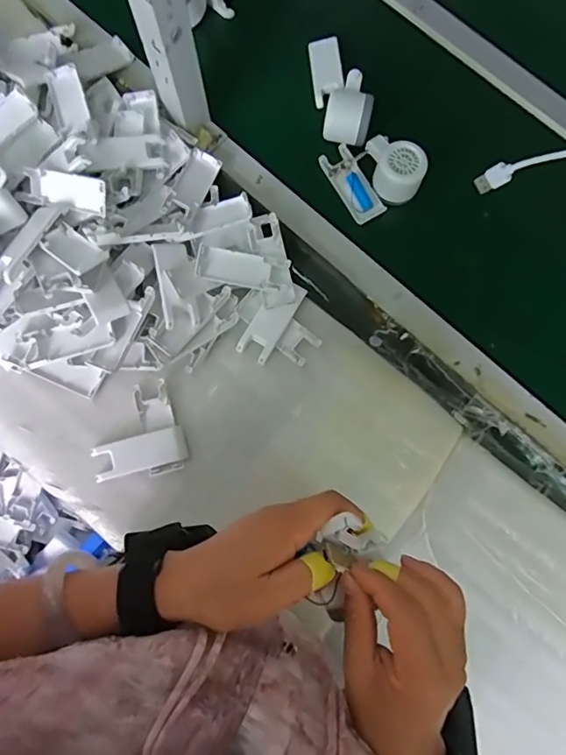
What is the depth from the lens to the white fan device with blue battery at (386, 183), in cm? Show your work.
Edges: (340, 199), (422, 148)
Actual size across the view ~ 11.9 cm
Apparent size = sqrt((422 - 340)**2 + (199 - 148)**2) = 97 px
Focal length ~ 490 px
Depth = focal length * actual size / apparent size = 490 * 11.9 / 97 = 60.1 cm
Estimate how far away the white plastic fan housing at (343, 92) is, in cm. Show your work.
Edges: (332, 36), (358, 147)
Actual size across the view ~ 14.5 cm
Apparent size = sqrt((358 - 332)**2 + (147 - 36)**2) = 114 px
Depth = focal length * actual size / apparent size = 490 * 14.5 / 114 = 62.3 cm
